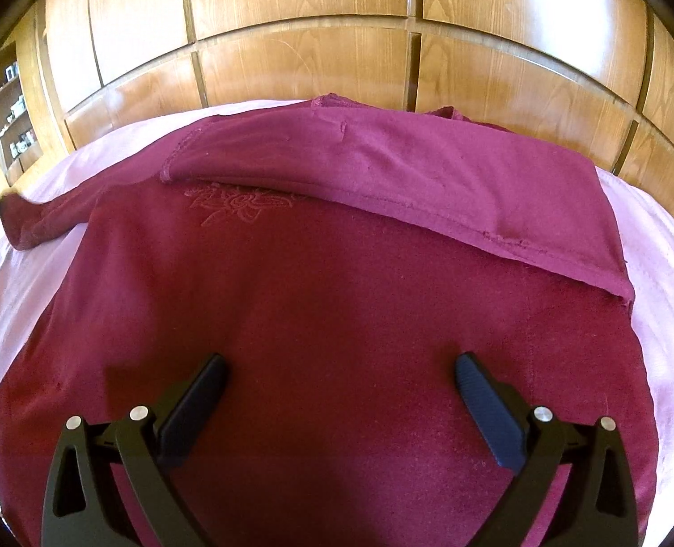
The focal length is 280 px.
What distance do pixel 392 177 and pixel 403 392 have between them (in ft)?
0.395

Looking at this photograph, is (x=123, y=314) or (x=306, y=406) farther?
(x=123, y=314)

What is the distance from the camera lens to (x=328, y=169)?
0.545 feet

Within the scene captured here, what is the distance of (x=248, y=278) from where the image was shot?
133mm

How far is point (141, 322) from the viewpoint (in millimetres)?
116

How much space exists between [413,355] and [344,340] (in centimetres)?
2.9

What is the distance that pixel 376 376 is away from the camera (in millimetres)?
103

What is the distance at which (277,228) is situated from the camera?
154 millimetres

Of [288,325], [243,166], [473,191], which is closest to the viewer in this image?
[288,325]

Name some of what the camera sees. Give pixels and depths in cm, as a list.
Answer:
- maroon shirt (322, 321): 11.8 cm

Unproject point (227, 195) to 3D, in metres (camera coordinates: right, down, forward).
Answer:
(-0.076, -0.055, 0.178)

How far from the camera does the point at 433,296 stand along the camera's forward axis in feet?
0.408

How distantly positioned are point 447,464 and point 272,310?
0.099 meters

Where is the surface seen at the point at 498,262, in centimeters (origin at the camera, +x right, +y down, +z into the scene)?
(9.1, -0.6, 13.7)

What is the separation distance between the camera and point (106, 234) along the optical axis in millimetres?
154

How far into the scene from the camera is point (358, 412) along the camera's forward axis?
9.4 centimetres

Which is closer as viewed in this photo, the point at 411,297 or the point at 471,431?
the point at 471,431

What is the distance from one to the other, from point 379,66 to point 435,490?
45.0 cm
